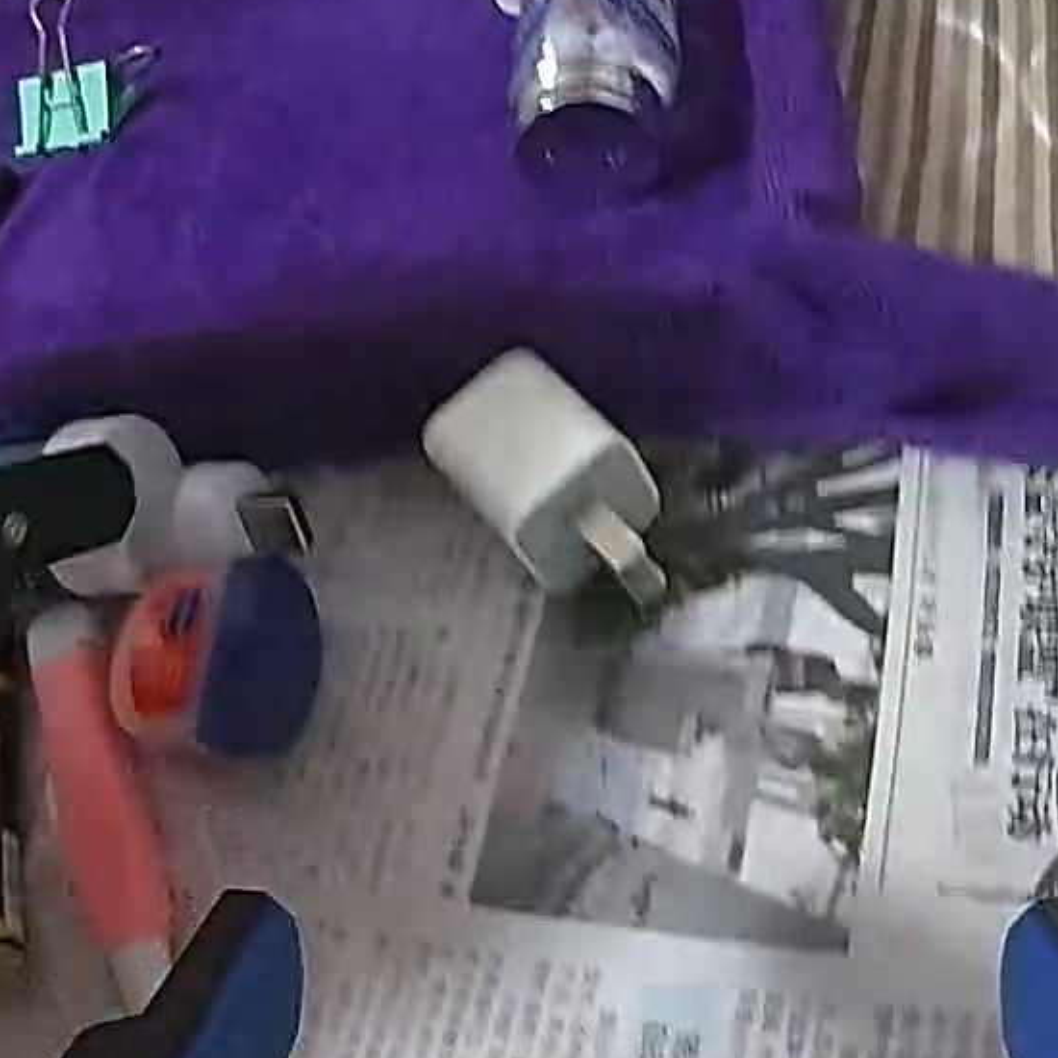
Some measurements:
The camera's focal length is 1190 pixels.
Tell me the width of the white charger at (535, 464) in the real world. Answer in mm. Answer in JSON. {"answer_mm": 25}
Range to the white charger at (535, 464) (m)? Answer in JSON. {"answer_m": 0.188}
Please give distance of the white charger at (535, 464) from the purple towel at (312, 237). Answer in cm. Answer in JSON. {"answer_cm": 12.0}
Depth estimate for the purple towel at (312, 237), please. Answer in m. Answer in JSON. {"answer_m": 0.266}
